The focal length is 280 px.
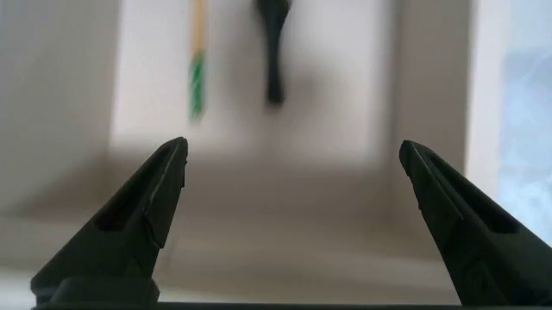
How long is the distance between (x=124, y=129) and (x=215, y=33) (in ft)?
0.51

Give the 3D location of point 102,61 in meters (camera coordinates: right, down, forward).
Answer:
(-0.191, -0.101, 0.310)

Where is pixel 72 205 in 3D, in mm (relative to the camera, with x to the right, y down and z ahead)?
(-207, 54, 286)

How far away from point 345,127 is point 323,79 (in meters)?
0.06

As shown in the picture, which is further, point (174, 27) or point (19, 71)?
point (174, 27)

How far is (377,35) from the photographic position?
0.32 m

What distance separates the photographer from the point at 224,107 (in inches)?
12.78

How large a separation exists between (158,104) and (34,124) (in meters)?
0.12

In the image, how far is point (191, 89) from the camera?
327mm

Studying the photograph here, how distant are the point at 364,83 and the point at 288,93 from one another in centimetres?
8.6

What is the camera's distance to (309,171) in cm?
32.0

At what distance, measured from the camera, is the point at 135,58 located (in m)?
0.33

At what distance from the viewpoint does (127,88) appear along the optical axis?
332 mm

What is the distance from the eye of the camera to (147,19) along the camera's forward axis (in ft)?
1.09

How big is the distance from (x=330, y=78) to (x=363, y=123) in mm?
63

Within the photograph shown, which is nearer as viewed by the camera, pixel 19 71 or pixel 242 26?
pixel 19 71

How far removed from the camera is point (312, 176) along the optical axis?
32.0 centimetres

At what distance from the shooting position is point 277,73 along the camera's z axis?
12.36 inches

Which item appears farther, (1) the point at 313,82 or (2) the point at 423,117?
(1) the point at 313,82

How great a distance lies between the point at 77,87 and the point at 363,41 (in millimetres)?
306

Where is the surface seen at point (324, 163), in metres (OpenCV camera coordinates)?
(0.056, 0.012, 0.318)
